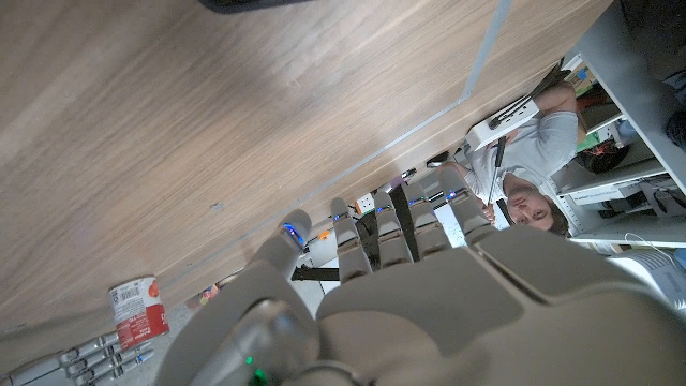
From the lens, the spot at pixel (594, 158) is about 38.3 in away.
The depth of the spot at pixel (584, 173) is 42.0 in.
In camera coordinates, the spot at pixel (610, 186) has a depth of 36.0 in.
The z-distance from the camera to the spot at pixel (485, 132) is 19.7 in.
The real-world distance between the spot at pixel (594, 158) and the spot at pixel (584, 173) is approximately 4.7 in.
